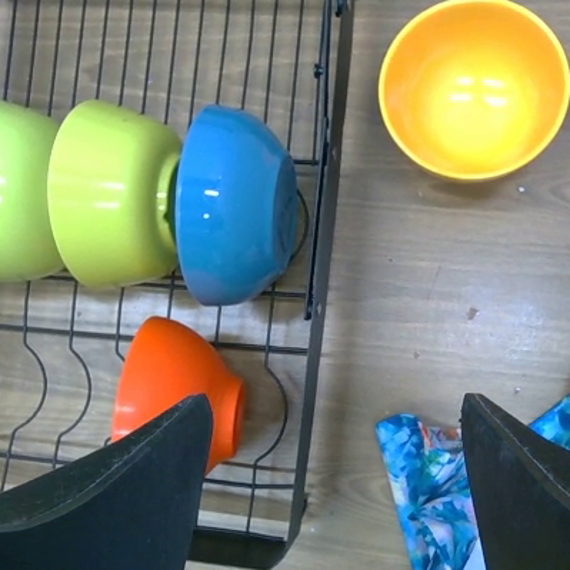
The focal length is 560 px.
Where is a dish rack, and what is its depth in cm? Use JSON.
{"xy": [7, 373], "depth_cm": 41.4}
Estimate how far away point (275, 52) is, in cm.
40.2
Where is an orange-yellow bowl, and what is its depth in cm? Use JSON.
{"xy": [475, 85], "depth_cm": 36.7}
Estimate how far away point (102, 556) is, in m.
0.09
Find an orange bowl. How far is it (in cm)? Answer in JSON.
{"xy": [173, 366], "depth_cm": 30.1}
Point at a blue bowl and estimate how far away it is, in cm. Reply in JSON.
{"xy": [236, 202], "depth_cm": 28.6}
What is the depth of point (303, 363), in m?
0.39
